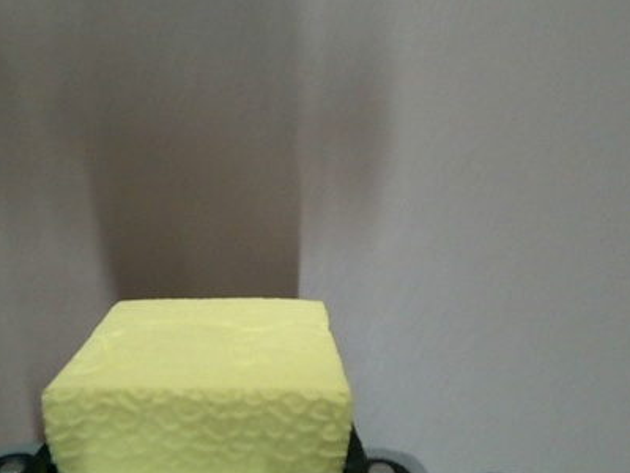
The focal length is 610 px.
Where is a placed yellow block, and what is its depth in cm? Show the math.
Pixel: (200, 412)
Opposite edges: (48, 438), (347, 438)
Size in the image = 347 - 48 = 299 px
Real size: about 5.8 cm
Depth = focal length * real size / size in the image = 610 * 5.8 / 299 = 11.8 cm
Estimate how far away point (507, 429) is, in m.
0.220
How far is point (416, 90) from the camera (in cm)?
19.4
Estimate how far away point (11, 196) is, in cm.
20.8
